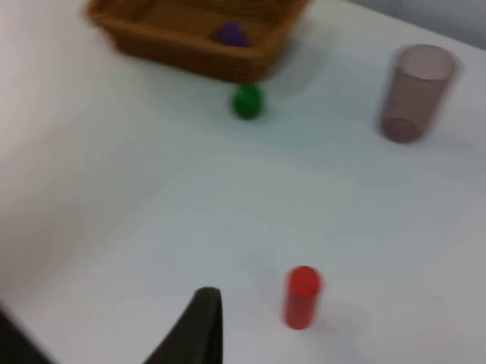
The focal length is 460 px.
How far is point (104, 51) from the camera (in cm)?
70.2
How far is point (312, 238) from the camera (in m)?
0.471
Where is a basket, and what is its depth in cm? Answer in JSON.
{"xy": [190, 53], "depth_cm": 59.9}
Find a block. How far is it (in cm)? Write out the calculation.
Pixel: (229, 32)
Edges: (215, 33), (246, 33)
Size in the image = 246 − 215 = 31 px
Actual size ≈ 4.5 cm
Distance = focal length × actual size ÷ size in the image = 460 × 4.5 ÷ 31 = 66.8 cm
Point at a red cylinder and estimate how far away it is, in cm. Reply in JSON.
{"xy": [303, 296], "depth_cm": 36.2}
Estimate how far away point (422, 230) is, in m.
0.476
